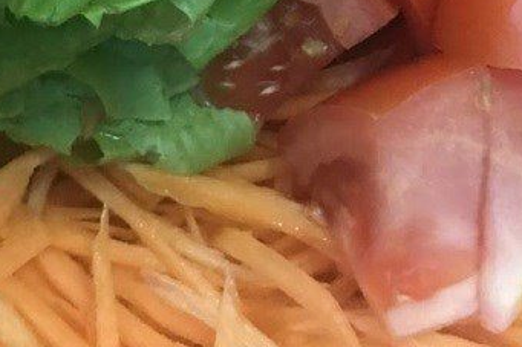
How far away from the viewer does the tomato wedge at (x=401, y=185) sit?
=> 0.301 m
Estimate the camera's range to the spot at pixel (x=8, y=246).
=> 0.293 m
Can you tell if the spot at pixel (x=378, y=227) is more than 0.5 m away from the camera? (yes/no)
=> no
Looking at this photo, what's the depth of the spot at pixel (x=48, y=214)?
=> 0.299 m
